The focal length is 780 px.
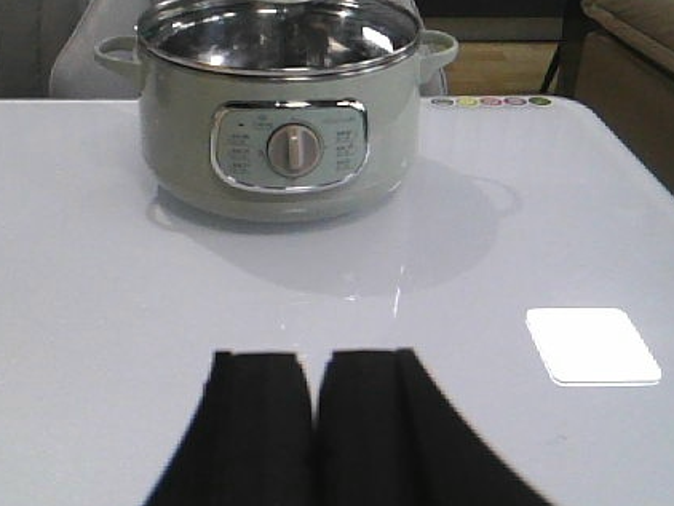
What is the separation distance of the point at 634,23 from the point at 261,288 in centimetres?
124.4

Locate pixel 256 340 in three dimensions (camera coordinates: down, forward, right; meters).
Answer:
(0.058, 0.527, -0.054)

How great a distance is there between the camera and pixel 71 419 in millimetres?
461

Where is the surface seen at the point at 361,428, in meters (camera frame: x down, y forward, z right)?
(0.023, 0.105, 0.003)

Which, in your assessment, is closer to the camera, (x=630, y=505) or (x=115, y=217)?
(x=630, y=505)

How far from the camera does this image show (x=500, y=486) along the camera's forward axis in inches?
3.50

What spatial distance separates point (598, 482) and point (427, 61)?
0.36m

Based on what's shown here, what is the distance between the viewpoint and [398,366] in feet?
0.38

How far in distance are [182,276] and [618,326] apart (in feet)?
1.02

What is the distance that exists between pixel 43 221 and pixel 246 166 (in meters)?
0.19

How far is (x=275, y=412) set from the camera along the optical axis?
106 millimetres

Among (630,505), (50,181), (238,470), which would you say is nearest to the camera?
(238,470)

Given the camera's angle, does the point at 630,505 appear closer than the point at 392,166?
Yes

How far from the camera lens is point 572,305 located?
572mm

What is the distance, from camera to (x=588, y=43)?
1.71 meters

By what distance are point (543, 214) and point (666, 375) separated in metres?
0.20

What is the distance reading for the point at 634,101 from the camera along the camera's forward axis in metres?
1.52

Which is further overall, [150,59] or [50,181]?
[50,181]

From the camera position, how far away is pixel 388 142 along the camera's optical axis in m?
0.62

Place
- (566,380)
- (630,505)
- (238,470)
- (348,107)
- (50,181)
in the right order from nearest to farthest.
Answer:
(238,470)
(630,505)
(566,380)
(348,107)
(50,181)

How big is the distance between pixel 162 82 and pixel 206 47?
0.05 metres

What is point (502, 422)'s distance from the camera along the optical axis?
0.47 metres

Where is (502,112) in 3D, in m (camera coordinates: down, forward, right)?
(-0.156, 0.870, 0.183)
